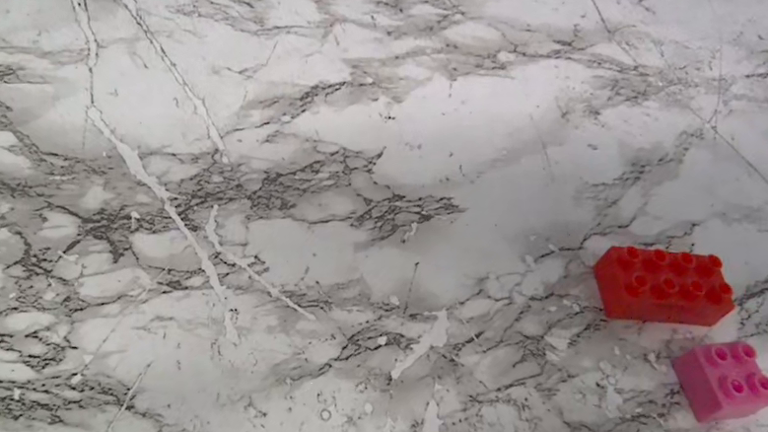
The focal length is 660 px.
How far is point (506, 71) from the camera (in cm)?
42.7
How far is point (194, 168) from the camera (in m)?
0.348
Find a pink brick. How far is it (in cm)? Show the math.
Location: (723, 382)
Endpoints: (687, 397), (757, 366)
Span in the image = √((757 - 687)² + (397 - 366)²) = 77 px
Real span ≈ 3.6 cm
Depth = focal length × real span / span in the image = 660 × 3.6 / 77 = 30.9 cm
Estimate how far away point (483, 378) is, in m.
0.315
